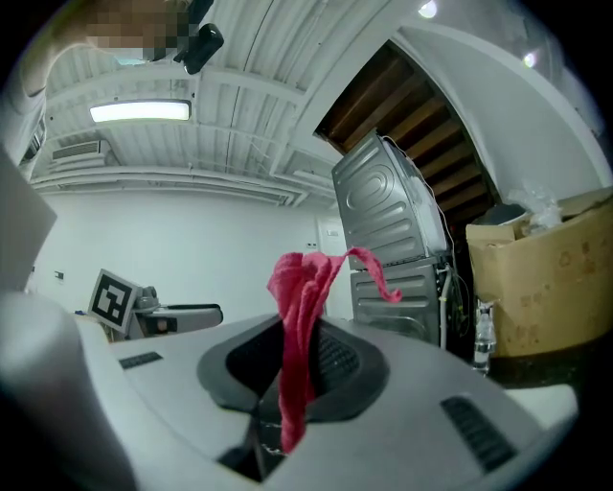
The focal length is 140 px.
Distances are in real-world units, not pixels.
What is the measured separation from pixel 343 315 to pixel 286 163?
2.665 meters

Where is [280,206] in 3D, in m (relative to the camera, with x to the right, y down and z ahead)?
(-0.327, -0.652, 2.511)

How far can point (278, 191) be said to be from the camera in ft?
7.212

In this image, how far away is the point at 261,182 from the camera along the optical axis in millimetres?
1941

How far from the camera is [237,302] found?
5.785 feet

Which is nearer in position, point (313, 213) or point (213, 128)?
point (213, 128)

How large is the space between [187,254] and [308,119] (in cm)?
216.1

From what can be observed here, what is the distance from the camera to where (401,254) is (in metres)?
0.611

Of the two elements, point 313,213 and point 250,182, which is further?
point 313,213

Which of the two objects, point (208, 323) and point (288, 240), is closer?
point (208, 323)

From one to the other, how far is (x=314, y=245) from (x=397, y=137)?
1998 millimetres

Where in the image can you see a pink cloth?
[302, 289]

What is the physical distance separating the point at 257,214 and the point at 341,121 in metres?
1.738

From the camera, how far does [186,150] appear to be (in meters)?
1.478

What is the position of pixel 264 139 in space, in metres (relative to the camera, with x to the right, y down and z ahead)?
(-0.383, -1.185, 1.423)

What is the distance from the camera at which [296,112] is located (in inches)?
44.39

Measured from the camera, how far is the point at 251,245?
208.2 cm

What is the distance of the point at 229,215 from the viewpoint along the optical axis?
205.5cm
